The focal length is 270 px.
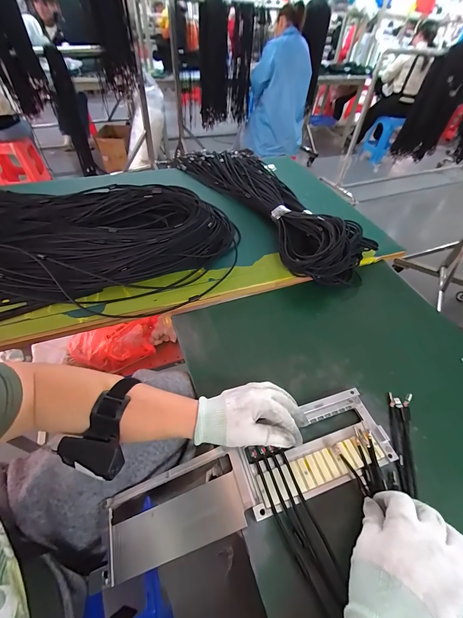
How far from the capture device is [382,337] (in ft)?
2.06

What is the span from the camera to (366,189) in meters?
2.17

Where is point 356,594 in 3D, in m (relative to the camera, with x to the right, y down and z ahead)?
(0.107, 0.246, 0.230)

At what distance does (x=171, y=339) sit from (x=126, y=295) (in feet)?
1.23

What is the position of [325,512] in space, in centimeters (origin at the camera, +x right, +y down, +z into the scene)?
(11.2, 24.1, 31.7)

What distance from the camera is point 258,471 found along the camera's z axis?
0.34 metres

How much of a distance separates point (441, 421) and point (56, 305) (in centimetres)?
79.7

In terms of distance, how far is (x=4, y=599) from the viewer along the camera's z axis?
22.1 centimetres

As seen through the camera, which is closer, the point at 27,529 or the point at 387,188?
the point at 27,529

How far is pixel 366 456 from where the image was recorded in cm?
34.9

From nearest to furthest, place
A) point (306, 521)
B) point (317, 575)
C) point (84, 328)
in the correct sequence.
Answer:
point (317, 575) → point (306, 521) → point (84, 328)

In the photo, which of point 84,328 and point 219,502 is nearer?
point 219,502

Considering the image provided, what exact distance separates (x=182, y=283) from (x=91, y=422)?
11.54 inches

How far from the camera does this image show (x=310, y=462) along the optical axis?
0.34 m

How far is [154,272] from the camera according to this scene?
0.52m

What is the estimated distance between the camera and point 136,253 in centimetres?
51.2

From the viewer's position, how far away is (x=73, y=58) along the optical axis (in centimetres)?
194.1

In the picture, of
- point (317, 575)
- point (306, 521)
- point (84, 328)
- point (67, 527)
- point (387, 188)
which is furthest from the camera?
point (387, 188)

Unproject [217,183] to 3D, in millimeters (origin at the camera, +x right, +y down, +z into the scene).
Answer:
(-41, -372, 790)

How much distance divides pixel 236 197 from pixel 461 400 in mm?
702

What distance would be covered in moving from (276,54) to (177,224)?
2149mm

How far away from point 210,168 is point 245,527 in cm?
86.4

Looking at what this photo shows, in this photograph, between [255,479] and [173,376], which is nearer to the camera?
[255,479]
